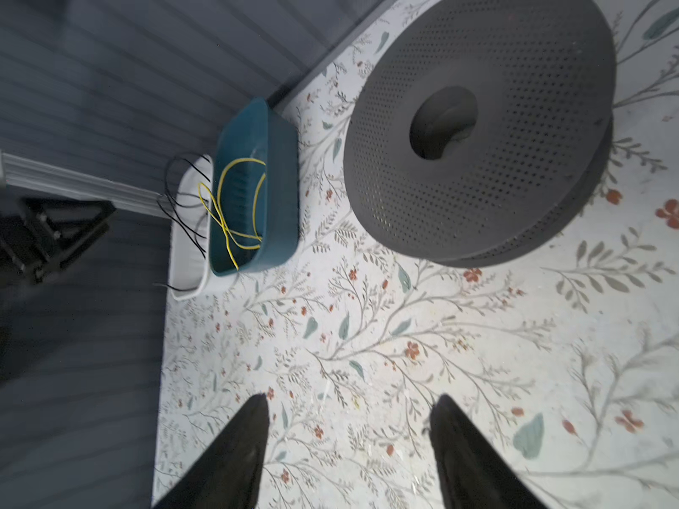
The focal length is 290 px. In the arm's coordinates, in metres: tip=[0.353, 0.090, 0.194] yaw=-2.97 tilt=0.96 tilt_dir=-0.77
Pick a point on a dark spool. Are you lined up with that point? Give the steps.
Dark spool: at (509, 110)
Spot straight below the gripper: (493, 359)
Gap right in the picture ≈ 0.047 m
Gap up in the picture ≈ 0.153 m
Picture right, in the arm's axes = (cos(yaw), sin(yaw)) = (cos(-2.97), sin(-2.97)) = (-0.985, -0.171)
Picture up, in the arm's axes = (-sin(yaw), cos(yaw)) = (0.171, -0.985)
Move = gap right × picture right + gap up × picture up = 0.047 × (-0.985, -0.171) + 0.153 × (0.171, -0.985) = (-0.020, -0.159) m
Goal = tip + move = (0.353, 0.090) + (-0.020, -0.159) = (0.333, -0.069) m
Length of the move = √((-0.020)² + (-0.159)²) = 0.160 m
Lined up (within 0.02 m)? 0.160 ≥ 0.02, so no
